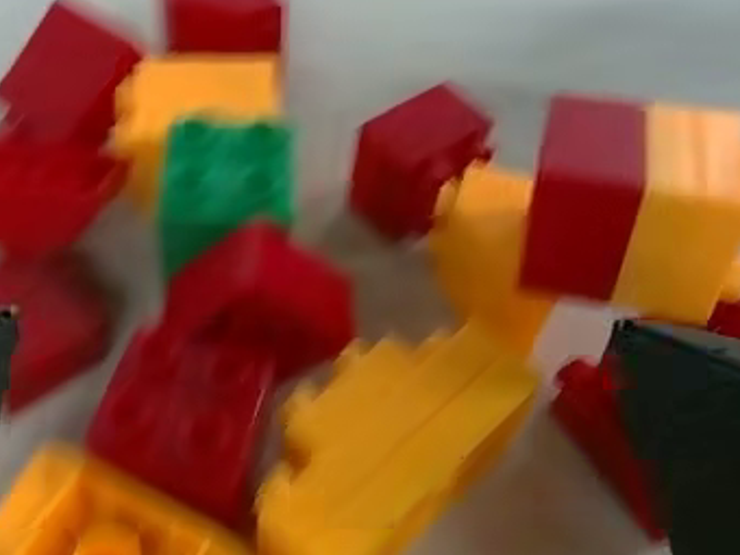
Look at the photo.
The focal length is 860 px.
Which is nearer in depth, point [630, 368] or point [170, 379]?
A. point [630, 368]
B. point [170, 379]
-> A
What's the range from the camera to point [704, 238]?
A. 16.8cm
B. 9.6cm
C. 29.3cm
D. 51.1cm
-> A
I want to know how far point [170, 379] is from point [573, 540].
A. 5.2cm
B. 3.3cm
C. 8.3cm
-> C
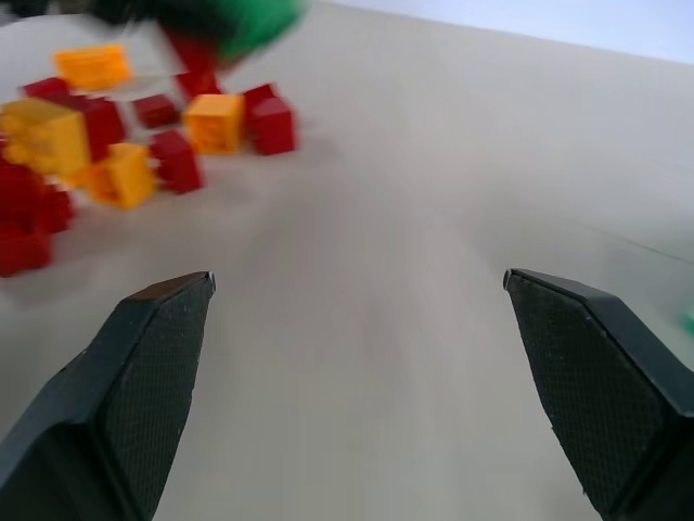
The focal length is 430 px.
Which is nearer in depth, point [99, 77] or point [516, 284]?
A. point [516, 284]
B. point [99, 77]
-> A
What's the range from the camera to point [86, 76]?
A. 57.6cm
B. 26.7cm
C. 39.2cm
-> C
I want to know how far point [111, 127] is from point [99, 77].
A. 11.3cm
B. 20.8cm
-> B
